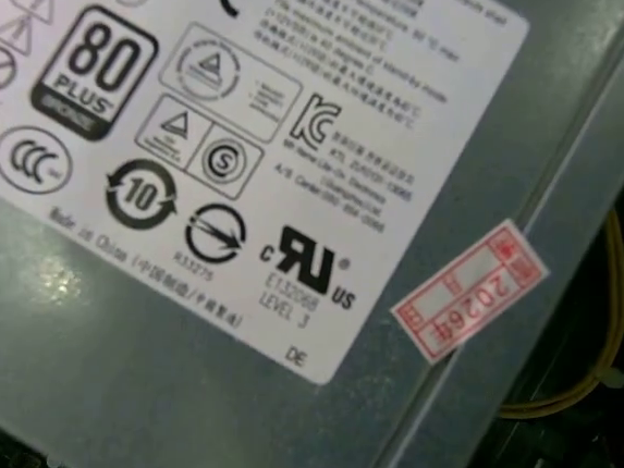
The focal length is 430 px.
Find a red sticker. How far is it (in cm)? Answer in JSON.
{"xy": [468, 291], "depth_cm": 4.2}
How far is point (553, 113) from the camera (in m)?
0.043
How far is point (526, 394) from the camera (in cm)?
19.2
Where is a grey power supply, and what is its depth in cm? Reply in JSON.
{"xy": [200, 408], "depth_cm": 4.2}
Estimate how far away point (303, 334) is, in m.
0.042
